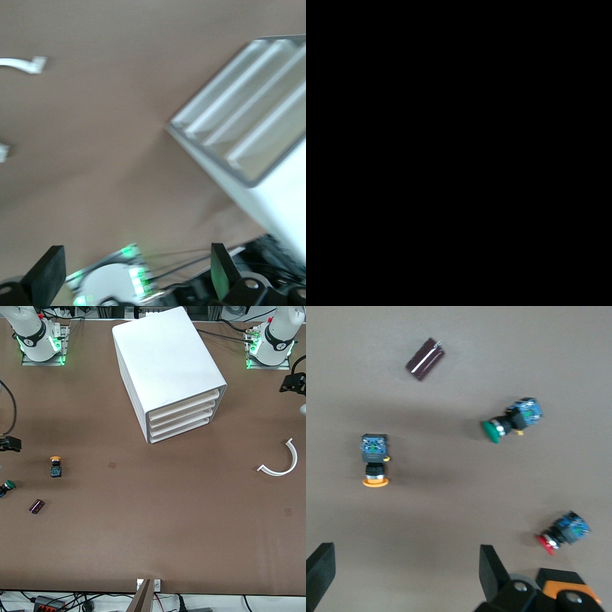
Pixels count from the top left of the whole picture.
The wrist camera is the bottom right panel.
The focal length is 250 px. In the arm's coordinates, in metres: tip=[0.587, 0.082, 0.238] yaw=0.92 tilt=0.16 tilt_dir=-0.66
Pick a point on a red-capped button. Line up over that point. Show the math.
Red-capped button: at (561, 533)
Where the gripper would land: (417, 456)
Gap right in the image ≈ 0.242 m
Gap up in the image ≈ -0.134 m
Image right, in the arm's axes = (cos(yaw), sin(yaw)) = (cos(0.92), sin(0.92)) = (0.606, 0.796)
Image up, in the arm's axes = (-sin(yaw), cos(yaw)) = (-0.796, 0.606)
Move = gap right × image right + gap up × image up = 0.242 × (0.606, 0.796) + (-0.134) × (-0.796, 0.606) = (0.253, 0.111) m
New position = tip + move = (0.587, 0.082) + (0.253, 0.111) = (0.840, 0.193) m
Distance to move = √(0.253² + 0.111²) = 0.276 m
Lined up to begin with (within 0.02 m)? 0.276 ≥ 0.02, so no
